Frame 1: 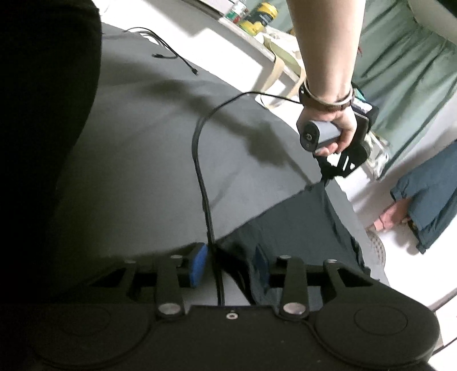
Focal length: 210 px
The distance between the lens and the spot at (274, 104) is 26 inches.
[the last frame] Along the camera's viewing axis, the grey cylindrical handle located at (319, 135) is 9 inches out.
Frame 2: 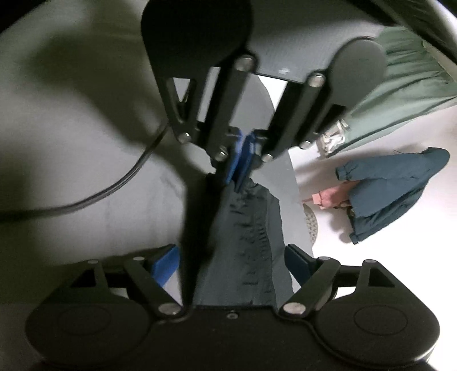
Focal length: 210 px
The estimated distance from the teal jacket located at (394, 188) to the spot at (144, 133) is 54 inches.
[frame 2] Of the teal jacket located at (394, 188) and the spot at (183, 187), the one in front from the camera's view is the spot at (183, 187).
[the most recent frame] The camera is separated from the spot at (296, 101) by 5 inches.
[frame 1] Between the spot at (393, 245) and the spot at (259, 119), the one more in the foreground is the spot at (259, 119).
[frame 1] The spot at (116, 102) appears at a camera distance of 7 inches.
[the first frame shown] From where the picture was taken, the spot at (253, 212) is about 8 inches away.
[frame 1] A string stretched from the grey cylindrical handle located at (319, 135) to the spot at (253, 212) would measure 5 inches.
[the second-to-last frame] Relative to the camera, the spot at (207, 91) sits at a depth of 14 inches.
